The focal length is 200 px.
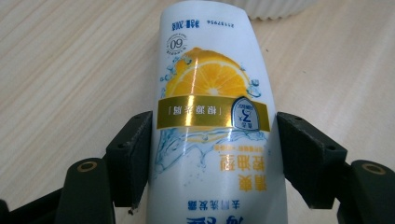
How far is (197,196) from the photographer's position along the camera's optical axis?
64mm

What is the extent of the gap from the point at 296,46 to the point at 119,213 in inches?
5.75

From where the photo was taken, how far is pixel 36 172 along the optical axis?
115mm

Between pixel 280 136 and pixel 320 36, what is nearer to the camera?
pixel 280 136

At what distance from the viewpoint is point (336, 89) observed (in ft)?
0.424

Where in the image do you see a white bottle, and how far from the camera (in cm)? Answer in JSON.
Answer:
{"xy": [214, 135], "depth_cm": 7.0}

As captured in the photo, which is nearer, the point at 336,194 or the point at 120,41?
the point at 336,194

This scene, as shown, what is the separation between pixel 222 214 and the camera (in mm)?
63

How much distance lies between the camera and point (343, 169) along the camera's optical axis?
64 mm

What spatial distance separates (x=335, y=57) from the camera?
13.5cm

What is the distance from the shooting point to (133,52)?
13.4 centimetres

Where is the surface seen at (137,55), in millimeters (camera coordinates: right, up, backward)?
(-40, 37, -134)

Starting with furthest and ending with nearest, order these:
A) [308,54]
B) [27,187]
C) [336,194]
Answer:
[308,54] → [27,187] → [336,194]

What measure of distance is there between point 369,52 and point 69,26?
0.206m

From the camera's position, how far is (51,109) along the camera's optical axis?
125 mm

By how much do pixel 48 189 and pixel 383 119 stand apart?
20.4 centimetres

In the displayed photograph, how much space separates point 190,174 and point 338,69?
0.413 feet

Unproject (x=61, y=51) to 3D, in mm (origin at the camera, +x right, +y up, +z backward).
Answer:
(-91, 40, -134)
